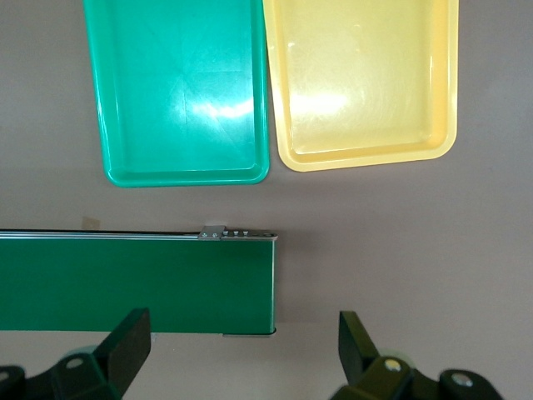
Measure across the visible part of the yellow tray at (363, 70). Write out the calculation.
Real span ≈ 26.4 cm
Opposite edges: (272, 85), (456, 85)
Span in pixels = 456 − 272 = 184 px
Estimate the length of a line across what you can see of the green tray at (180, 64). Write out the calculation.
Real span ≈ 25.0 cm
Opposite edges: (96, 94), (265, 89)
Span in pixels = √((265 − 96)² + (94 − 89)²) = 169 px
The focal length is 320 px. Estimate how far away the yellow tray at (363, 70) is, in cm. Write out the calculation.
Distance from the camera = focal length × real span ÷ span in pixels = 320 × 26.4 ÷ 184 = 45.9 cm
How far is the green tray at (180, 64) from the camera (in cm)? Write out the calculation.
Distance from the camera = focal length × real span ÷ span in pixels = 320 × 25.0 ÷ 169 = 47.3 cm
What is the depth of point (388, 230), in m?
0.531
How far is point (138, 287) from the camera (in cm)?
47.8
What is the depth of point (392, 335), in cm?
56.9
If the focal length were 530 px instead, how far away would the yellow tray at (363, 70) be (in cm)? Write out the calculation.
Distance from the camera = focal length × real span ÷ span in pixels = 530 × 26.4 ÷ 184 = 76.0 cm
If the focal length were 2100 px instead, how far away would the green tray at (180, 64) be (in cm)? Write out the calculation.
Distance from the camera = focal length × real span ÷ span in pixels = 2100 × 25.0 ÷ 169 = 310.7 cm
